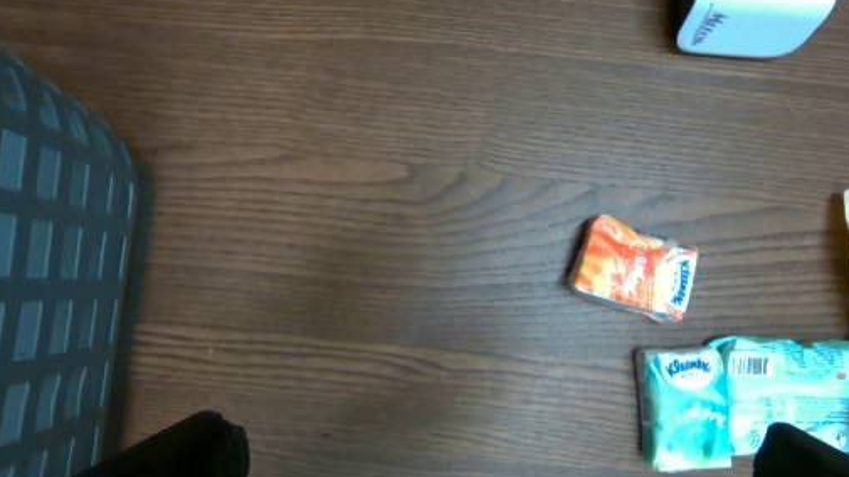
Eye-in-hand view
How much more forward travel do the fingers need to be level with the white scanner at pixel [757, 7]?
about 12.0 inches
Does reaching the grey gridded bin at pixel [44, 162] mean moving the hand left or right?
left
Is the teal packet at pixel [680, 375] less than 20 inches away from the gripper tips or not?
yes
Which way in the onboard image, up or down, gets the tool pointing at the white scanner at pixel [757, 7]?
up
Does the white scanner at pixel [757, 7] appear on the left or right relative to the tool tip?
right
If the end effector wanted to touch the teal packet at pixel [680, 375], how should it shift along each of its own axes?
right 4.6 inches, then down 5.9 inches, then forward 8.1 inches
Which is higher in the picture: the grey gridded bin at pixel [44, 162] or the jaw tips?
the grey gridded bin at pixel [44, 162]
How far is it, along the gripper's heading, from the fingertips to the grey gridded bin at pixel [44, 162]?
about 6.4 inches
